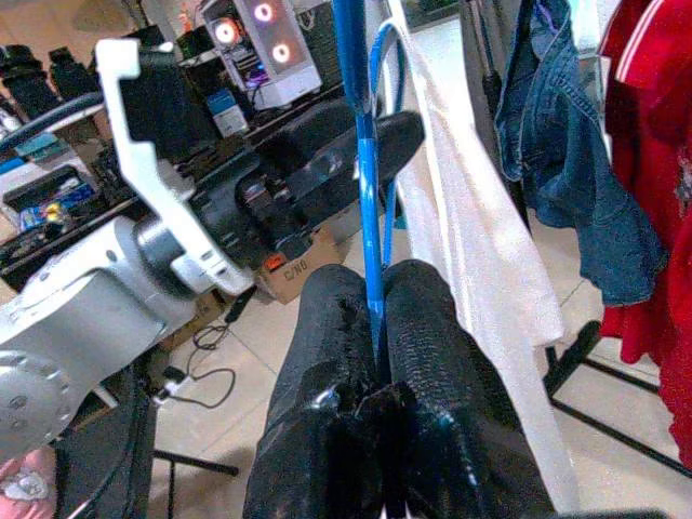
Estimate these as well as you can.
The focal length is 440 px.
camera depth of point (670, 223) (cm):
53.1
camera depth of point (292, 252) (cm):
19.2
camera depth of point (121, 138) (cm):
15.6
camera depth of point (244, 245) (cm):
18.3
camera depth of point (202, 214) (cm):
17.3
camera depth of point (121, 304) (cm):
18.5
